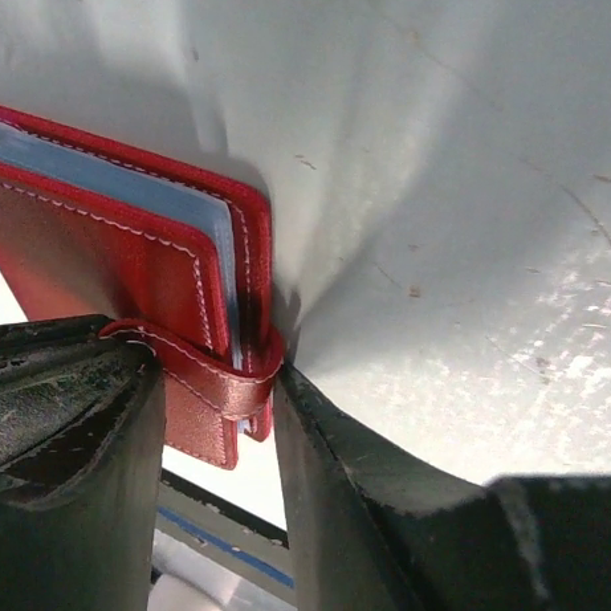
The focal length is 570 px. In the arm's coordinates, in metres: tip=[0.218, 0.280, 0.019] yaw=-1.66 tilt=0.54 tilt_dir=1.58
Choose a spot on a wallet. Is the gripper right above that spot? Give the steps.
Wallet: pixel (123, 236)
Going straight down, the gripper lands at: (218, 374)
Error right in the picture ≈ -0.016 m
Error up in the picture ≈ 0.052 m
Picture right, in the arm's axes = (cos(yaw), sin(yaw)) = (cos(-1.66), sin(-1.66)) = (-0.089, -0.996)
Picture up, in the arm's axes = (-sin(yaw), cos(yaw)) = (0.996, -0.089)
Move = error right × picture right + error up × picture up = -0.016 × (-0.089, -0.996) + 0.052 × (0.996, -0.089) = (0.053, 0.011) m
Target = tip + move = (0.218, 0.280) + (0.053, 0.011) = (0.271, 0.291) m
Length of the move = √(0.053² + 0.011²) = 0.054 m
Lined up (within 0.02 m)? 0.054 ≥ 0.02, so no
